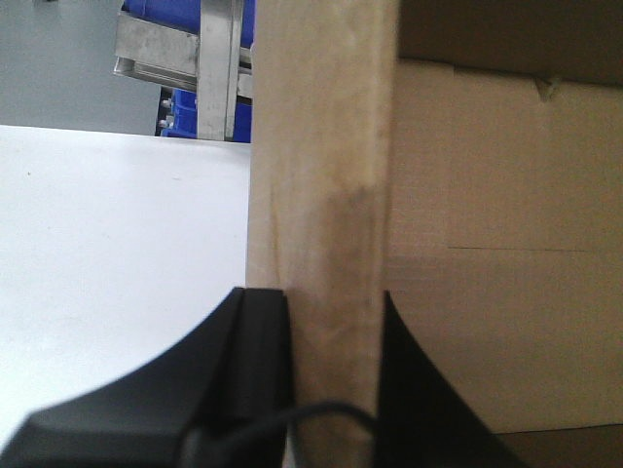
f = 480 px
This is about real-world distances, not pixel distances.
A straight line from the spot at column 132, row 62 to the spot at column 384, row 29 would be 79.8 cm long.
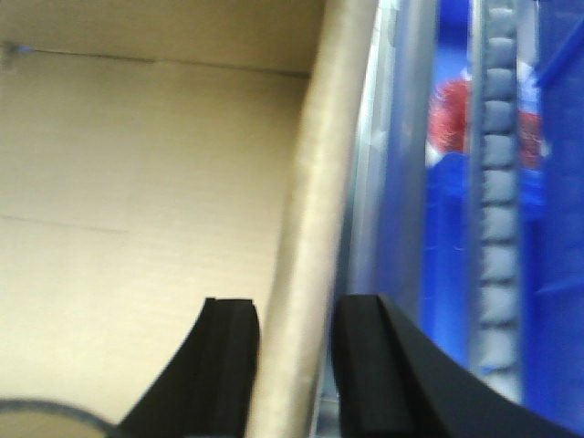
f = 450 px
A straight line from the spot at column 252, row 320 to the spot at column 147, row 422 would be 3.5 cm long.
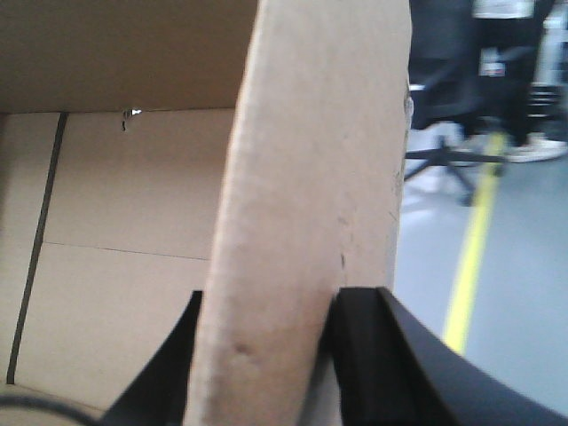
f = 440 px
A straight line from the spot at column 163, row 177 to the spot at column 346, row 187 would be 27.7 cm long.
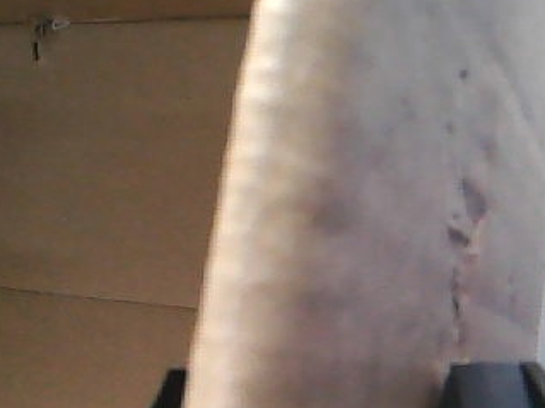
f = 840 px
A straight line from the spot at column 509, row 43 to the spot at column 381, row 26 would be 6.2 cm long.
